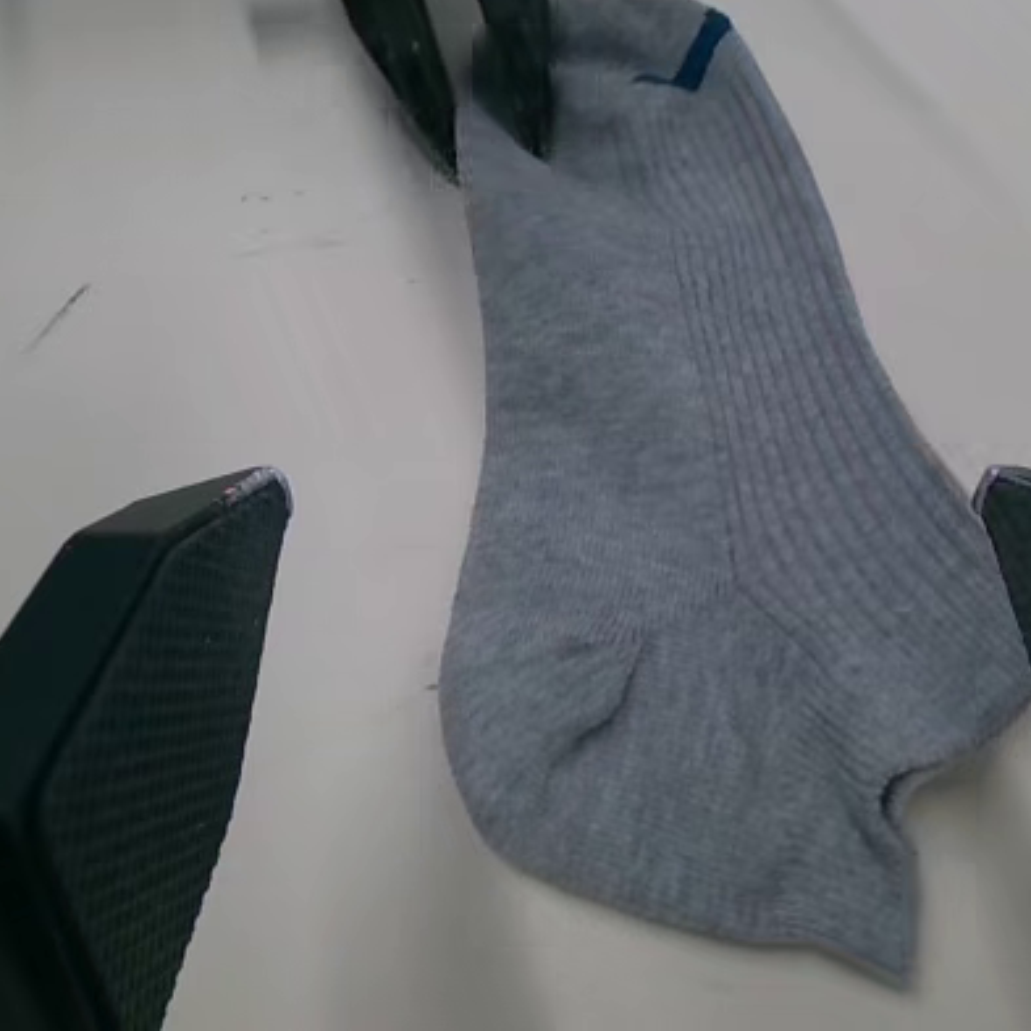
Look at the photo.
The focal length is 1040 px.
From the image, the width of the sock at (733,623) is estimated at 3 inches.
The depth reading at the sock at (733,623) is 7 inches.
